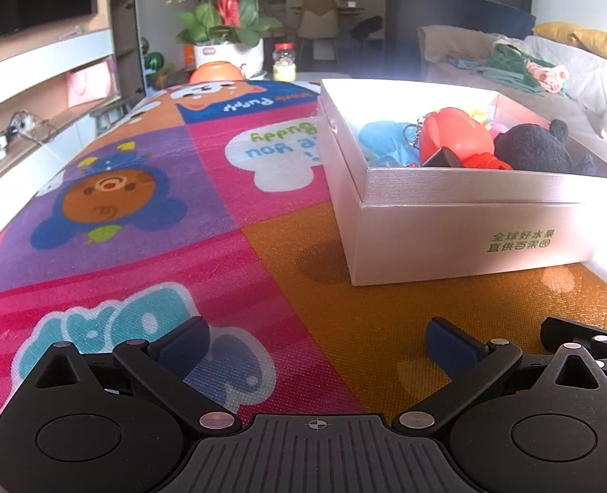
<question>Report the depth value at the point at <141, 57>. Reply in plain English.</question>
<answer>The camera sees the point at <141, 57> at a depth of 227 cm.</answer>
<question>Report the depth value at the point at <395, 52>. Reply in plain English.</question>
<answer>The camera sees the point at <395, 52> at a depth of 180 cm.</answer>
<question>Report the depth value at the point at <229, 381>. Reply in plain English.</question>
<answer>The camera sees the point at <229, 381> at a depth of 14 cm.</answer>
